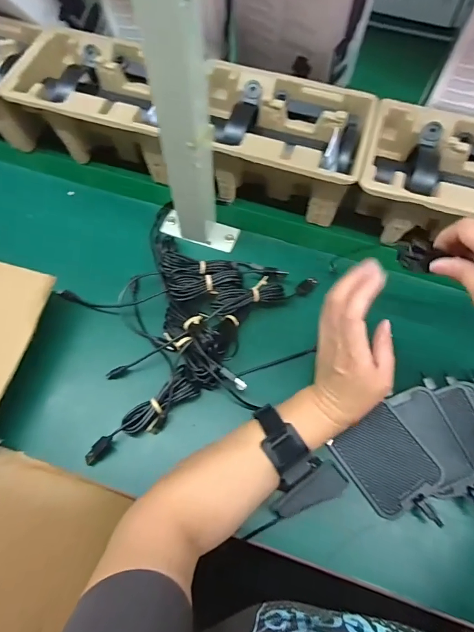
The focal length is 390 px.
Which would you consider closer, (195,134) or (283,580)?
(195,134)

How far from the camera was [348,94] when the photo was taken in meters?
0.494

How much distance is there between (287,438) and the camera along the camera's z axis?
1.174ft

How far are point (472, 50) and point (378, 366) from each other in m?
0.361

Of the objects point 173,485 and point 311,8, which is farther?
point 311,8

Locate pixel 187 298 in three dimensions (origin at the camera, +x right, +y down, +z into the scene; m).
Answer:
(-0.057, -0.021, 0.450)

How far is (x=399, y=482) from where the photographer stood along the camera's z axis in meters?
0.396

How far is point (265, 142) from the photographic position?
45.6 centimetres

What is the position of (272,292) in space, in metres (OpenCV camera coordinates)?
(0.042, -0.028, 0.465)

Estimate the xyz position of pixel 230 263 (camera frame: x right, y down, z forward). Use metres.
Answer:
(-0.008, -0.066, 0.493)

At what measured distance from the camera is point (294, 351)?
466 millimetres

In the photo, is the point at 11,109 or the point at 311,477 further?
the point at 11,109

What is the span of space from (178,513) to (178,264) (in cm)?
26.7

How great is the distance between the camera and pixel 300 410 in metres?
0.379

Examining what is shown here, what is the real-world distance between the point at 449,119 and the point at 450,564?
0.534 m

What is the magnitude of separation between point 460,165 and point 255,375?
358 mm

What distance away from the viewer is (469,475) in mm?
388

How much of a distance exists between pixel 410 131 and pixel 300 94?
146 mm

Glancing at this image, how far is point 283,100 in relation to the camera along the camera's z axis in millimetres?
501

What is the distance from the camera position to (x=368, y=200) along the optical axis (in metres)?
0.517

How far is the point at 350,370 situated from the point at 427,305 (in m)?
0.240

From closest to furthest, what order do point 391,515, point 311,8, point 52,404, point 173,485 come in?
point 173,485 < point 391,515 < point 52,404 < point 311,8

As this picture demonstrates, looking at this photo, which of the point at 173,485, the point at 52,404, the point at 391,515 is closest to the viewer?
the point at 173,485
